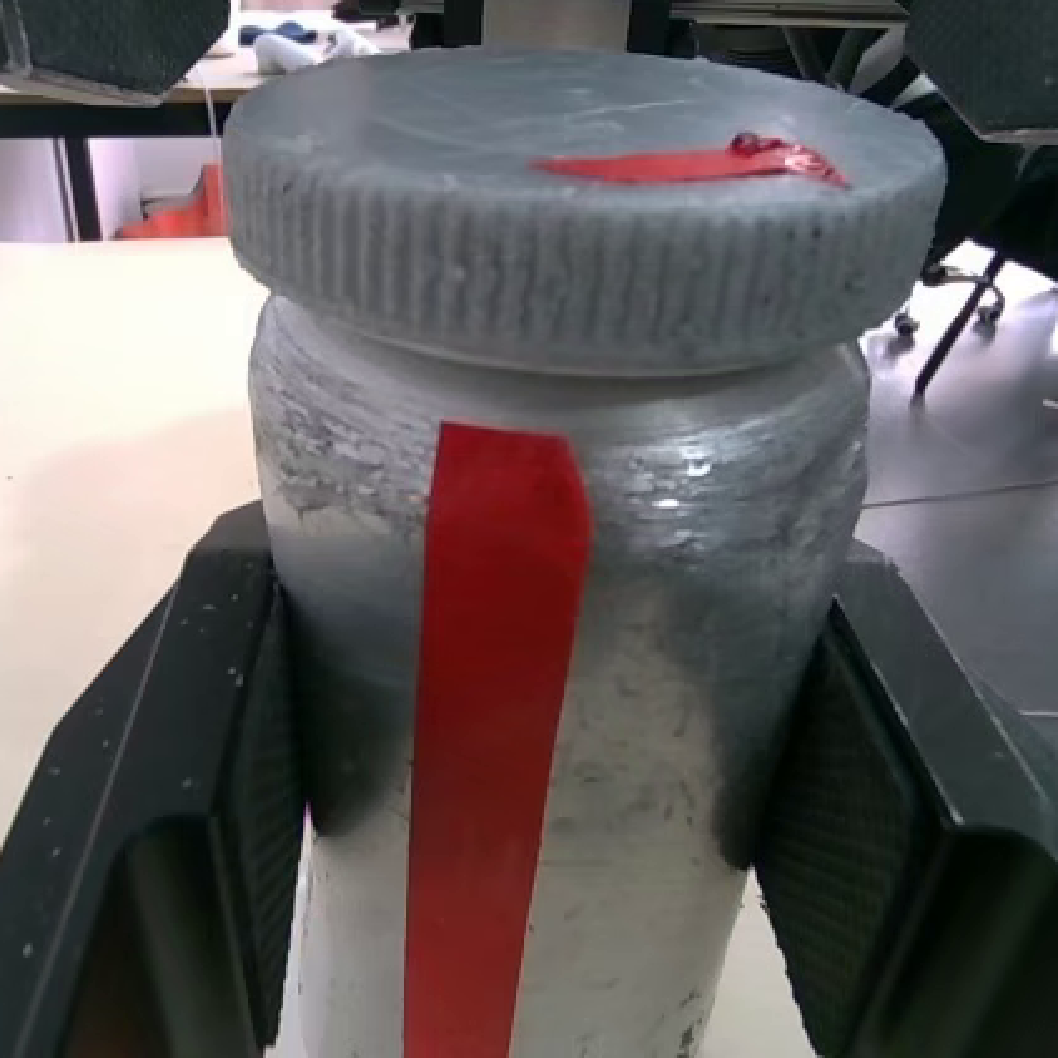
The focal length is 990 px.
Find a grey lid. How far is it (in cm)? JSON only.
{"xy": [485, 274], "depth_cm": 5.3}
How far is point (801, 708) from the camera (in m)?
0.073
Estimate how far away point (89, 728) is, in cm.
6.3
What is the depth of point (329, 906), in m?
0.083
